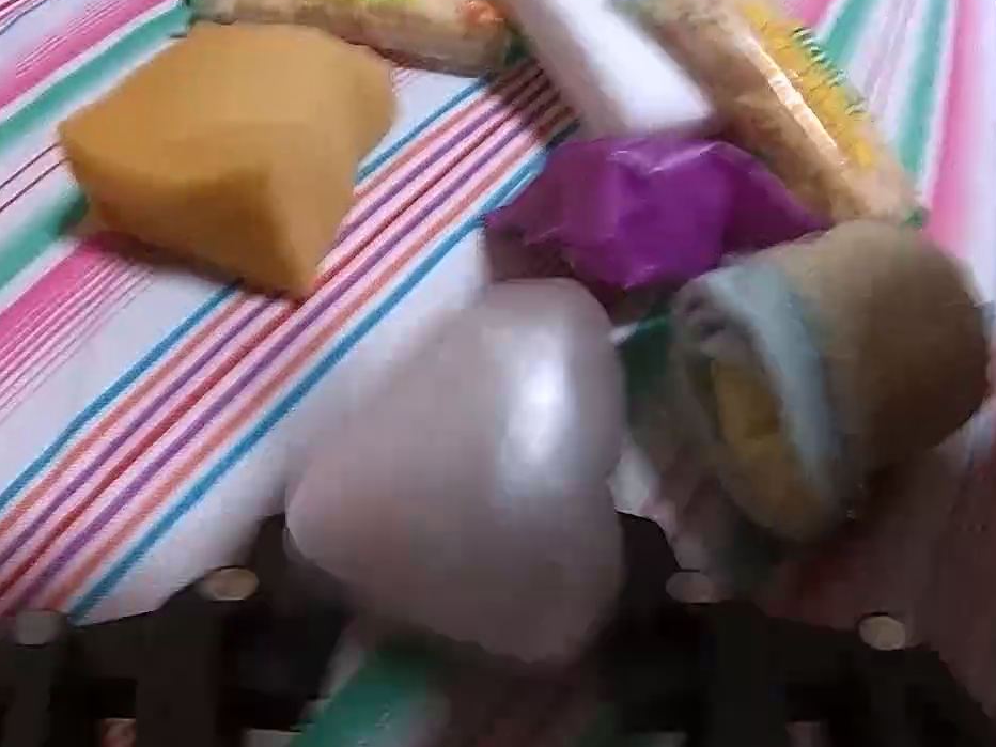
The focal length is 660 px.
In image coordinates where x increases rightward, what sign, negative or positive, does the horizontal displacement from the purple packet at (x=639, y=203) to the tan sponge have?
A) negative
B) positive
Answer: A
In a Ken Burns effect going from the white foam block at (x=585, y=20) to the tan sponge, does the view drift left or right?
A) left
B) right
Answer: A
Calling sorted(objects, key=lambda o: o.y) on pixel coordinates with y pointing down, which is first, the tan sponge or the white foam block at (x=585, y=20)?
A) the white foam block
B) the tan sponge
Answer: A
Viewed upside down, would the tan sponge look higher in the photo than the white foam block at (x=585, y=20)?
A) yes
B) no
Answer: A
